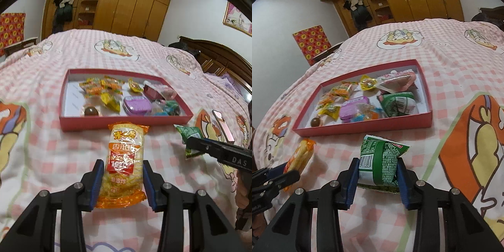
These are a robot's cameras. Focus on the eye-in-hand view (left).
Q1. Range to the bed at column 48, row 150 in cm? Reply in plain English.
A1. It's 14.2 cm away.

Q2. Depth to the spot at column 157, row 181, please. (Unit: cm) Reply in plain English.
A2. About 8.4 cm from the camera.

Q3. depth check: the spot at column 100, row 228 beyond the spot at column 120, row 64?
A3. no

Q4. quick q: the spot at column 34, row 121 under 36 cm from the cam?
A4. yes

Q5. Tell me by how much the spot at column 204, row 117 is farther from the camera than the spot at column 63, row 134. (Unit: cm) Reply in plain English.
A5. Estimated 12.3 cm.

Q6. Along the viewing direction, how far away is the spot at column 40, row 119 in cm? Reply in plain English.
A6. Close to 16.4 cm.

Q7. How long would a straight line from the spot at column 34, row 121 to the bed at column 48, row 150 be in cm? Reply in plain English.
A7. approx 5.4 cm

